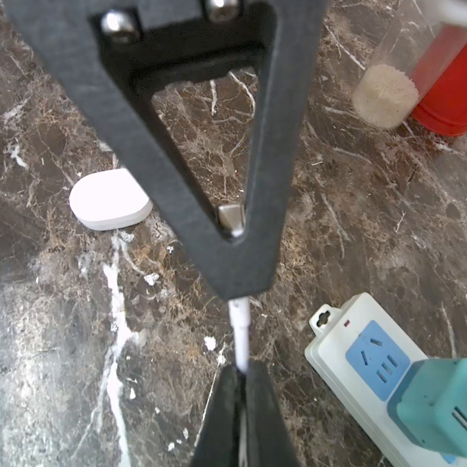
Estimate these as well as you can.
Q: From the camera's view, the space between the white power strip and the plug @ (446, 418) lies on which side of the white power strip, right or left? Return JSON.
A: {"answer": "right"}
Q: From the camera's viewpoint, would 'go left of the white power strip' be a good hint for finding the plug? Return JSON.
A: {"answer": "no"}
